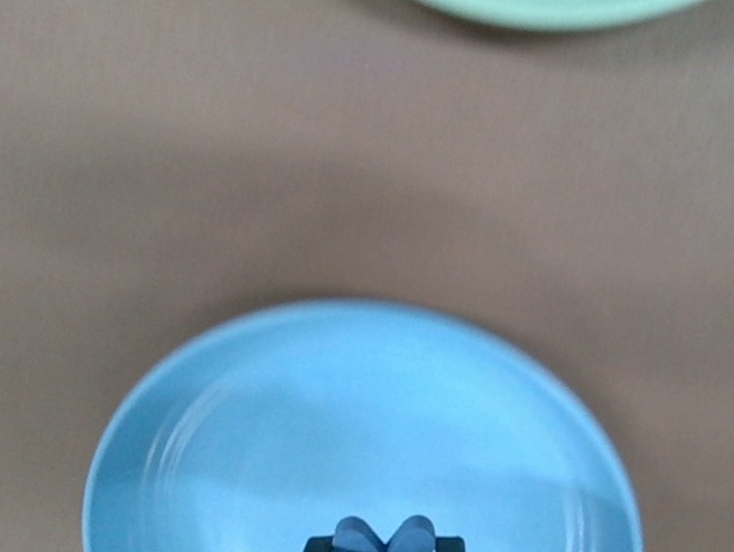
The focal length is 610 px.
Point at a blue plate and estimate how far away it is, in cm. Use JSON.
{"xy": [305, 415], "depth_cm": 21.4}
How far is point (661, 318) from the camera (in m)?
0.205
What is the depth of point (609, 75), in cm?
18.2
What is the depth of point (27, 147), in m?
0.200
